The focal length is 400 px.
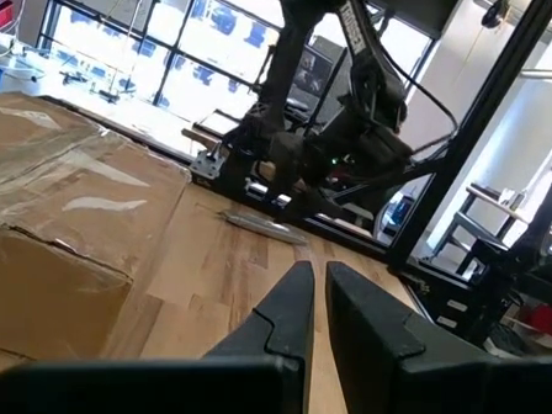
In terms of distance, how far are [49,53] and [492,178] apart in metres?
5.309

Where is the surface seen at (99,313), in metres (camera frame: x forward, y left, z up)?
(0.266, 0.117, -0.071)

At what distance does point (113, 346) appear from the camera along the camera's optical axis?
12.42 inches

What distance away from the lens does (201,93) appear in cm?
462.3

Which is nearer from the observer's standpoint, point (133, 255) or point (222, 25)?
point (133, 255)

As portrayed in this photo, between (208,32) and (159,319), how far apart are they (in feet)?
15.111

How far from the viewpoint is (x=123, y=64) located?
4680mm

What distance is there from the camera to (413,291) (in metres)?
0.802

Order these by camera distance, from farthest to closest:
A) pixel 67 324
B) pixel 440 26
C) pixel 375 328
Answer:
pixel 440 26 > pixel 67 324 > pixel 375 328

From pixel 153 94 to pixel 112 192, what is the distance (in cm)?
474.2

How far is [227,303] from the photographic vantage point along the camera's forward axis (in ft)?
1.422

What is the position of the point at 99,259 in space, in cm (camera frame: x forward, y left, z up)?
(25.9, 11.4, -3.4)

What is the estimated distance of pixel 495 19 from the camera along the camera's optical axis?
12.095 feet

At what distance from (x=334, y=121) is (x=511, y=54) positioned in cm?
37.2

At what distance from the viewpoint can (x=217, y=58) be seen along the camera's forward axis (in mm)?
4505

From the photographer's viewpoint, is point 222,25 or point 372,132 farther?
point 222,25

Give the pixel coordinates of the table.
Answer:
(319, 290)

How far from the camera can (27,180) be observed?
0.993 feet
